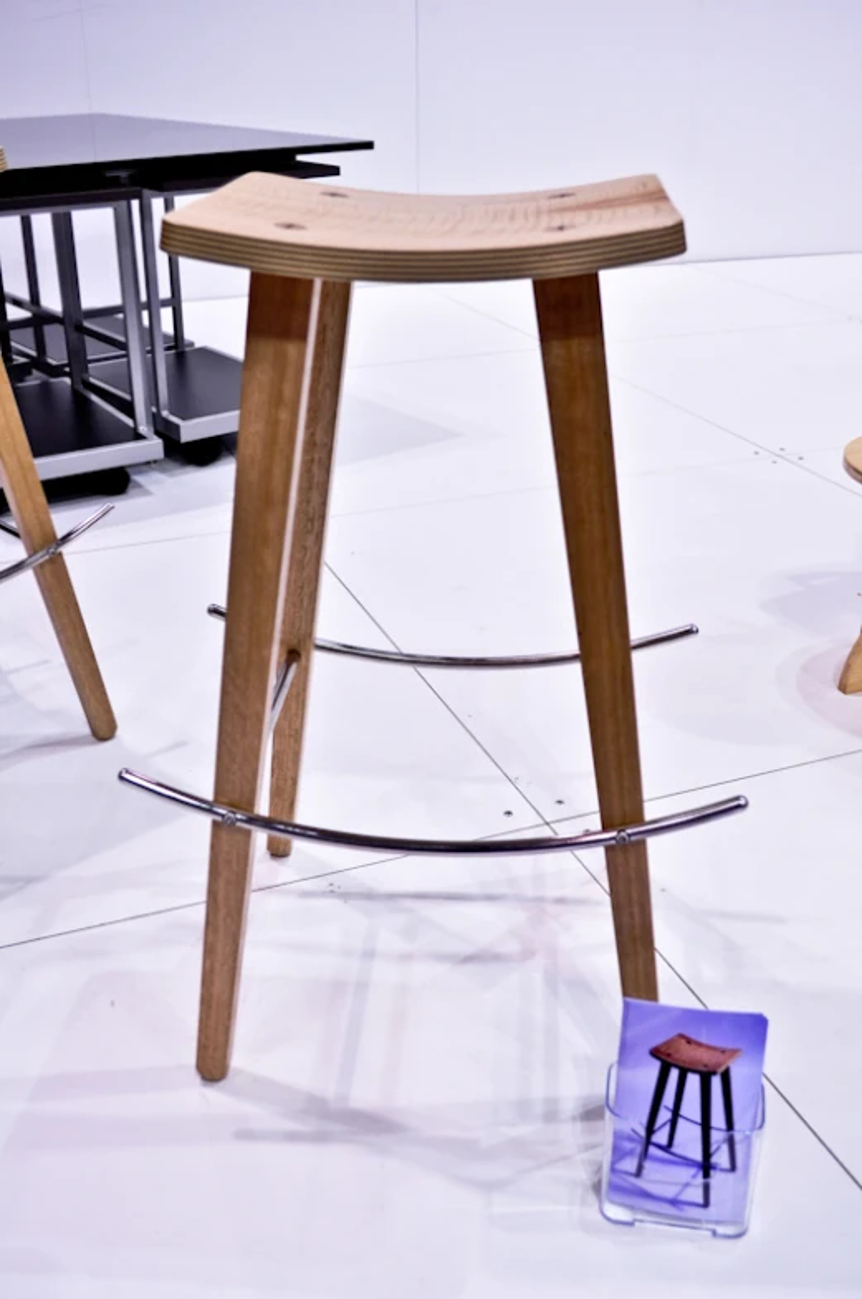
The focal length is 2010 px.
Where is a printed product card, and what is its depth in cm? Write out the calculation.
Location: (684, 1117)
Edges: (675, 1223), (694, 1010)
Span in pixels = sqrt((694 - 675)**2 + (1223 - 1010)**2) = 214 px
True span ~ 14.5 cm
Depth = focal length * true span / span in pixels = 2010 * 14.5 / 214 = 136.2 cm
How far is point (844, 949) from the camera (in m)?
1.632
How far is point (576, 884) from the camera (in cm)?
173.3
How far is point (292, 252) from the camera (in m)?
1.226
